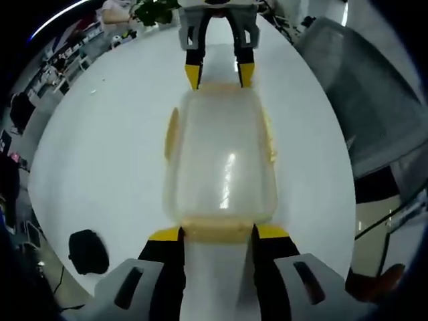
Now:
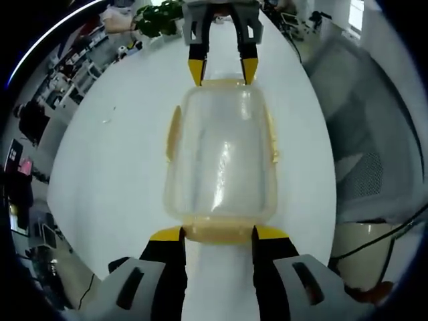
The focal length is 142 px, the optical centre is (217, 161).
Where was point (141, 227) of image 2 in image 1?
[109, 185]
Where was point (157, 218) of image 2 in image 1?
[129, 170]
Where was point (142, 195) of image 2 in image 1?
[117, 146]
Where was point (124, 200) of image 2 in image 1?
[96, 156]
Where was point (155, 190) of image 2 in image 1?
[133, 137]
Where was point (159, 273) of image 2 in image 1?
on the gripper
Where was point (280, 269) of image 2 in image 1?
on the gripper
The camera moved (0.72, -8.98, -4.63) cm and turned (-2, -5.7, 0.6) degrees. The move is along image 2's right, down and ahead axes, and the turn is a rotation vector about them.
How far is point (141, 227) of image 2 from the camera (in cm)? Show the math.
Match in image 1: (109, 185)
Lens distortion: too large to triangulate
Depth by eye ~ 20.9 cm
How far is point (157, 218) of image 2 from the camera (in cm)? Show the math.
Match in image 1: (129, 170)
Lens distortion: too large to triangulate
Depth by eye ~ 21.2 cm
